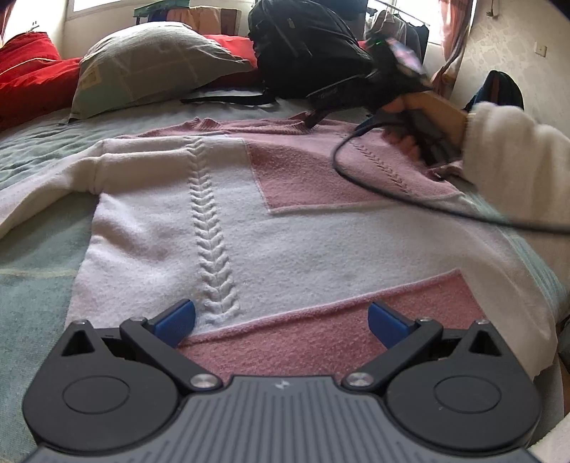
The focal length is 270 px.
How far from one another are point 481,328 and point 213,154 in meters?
0.265

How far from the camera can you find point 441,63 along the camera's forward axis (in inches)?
57.72

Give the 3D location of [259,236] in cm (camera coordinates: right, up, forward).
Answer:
(-1.7, 0.3, 19.6)

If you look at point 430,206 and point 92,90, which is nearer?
point 430,206

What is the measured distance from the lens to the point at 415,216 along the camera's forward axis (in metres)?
0.251

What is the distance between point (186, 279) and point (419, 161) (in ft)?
0.921

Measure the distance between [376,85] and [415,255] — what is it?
20.2 centimetres

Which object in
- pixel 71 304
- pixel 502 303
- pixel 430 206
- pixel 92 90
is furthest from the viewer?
pixel 92 90

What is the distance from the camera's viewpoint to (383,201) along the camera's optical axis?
10.20 inches

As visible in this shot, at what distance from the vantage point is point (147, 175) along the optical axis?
0.228 meters

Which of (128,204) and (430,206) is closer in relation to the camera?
(128,204)

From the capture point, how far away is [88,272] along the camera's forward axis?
0.142m

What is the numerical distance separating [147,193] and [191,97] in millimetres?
402

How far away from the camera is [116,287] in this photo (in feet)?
0.462

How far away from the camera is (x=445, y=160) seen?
0.252m

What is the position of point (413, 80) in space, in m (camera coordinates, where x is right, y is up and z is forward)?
(0.150, 0.183, 0.236)

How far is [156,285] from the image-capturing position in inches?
5.87

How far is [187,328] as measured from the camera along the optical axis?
12.5 centimetres

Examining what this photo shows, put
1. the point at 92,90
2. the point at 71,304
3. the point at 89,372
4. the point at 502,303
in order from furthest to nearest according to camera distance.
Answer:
the point at 92,90 → the point at 502,303 → the point at 71,304 → the point at 89,372

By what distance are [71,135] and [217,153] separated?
0.337 meters

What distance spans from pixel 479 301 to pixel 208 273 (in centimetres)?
21.8

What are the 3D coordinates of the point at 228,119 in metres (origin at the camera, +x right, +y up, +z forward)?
(-0.093, 0.210, 0.421)
